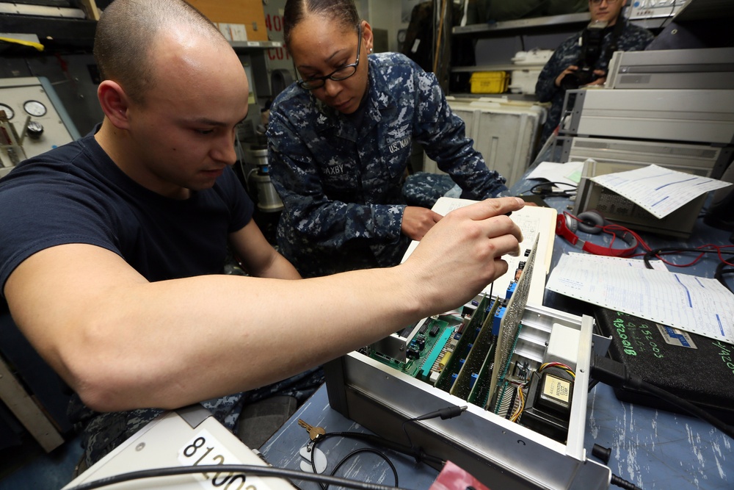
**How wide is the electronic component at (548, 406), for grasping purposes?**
About 2.5 inches

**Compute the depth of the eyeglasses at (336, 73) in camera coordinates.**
About 28.7 inches

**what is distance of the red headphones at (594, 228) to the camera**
About 30.7 inches

